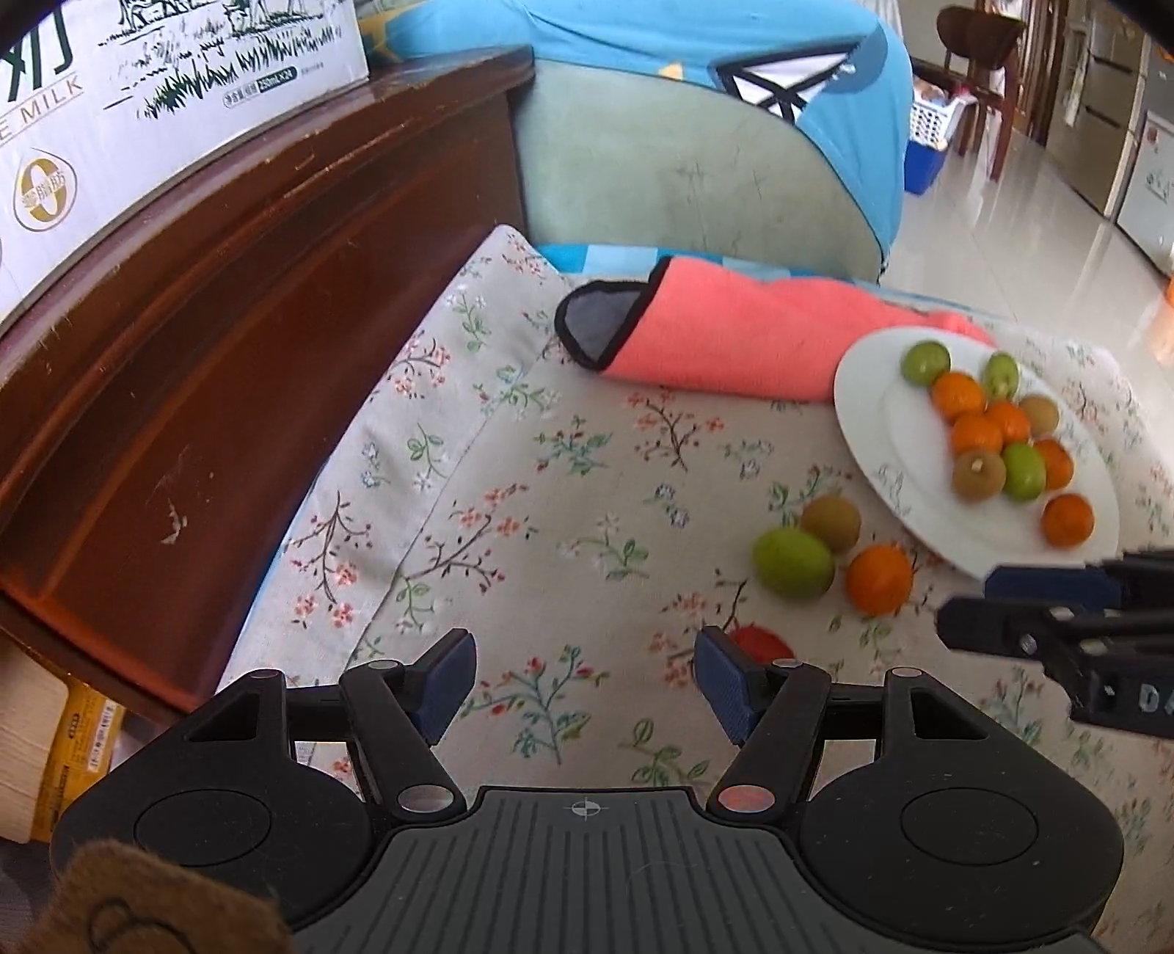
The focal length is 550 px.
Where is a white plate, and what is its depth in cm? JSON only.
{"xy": [894, 432], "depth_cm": 26.9}
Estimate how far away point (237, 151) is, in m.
0.171
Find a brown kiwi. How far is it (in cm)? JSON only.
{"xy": [980, 472], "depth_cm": 22.2}
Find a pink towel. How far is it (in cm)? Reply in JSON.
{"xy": [703, 326], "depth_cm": 29.6}
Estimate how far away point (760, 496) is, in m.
0.257
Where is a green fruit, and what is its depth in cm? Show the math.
Position in the image: (792, 561)
Opposite edges: (794, 528), (794, 599)
Size in the image = 599 - 528 = 71 px
Physical size ≈ 2.9 cm
Depth = focal length × physical size / size in the image = 550 × 2.9 / 71 = 22.5 cm
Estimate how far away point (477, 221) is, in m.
0.350
